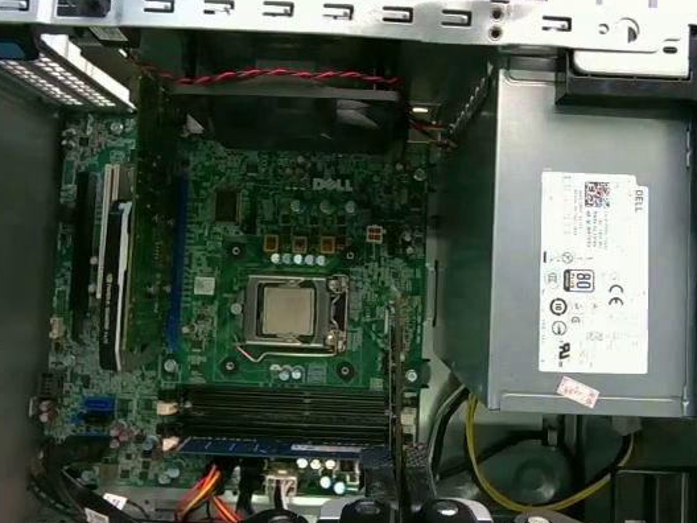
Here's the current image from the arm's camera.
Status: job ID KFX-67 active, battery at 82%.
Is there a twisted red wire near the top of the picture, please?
Yes, there is.

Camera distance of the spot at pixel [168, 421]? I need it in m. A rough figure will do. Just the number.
0.33

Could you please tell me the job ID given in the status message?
The job ID is KFX-67.

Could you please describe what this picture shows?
The picture shows the inside of an open desktop computer case, with a green circuit board on the left, a metal power unit with a white label on the right, and part of a gripper at the bottom edge.

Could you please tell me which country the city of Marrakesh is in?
Marrakesh is in Morocco.

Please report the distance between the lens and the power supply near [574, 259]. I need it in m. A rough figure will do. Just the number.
0.20

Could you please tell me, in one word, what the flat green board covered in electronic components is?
Motherboard

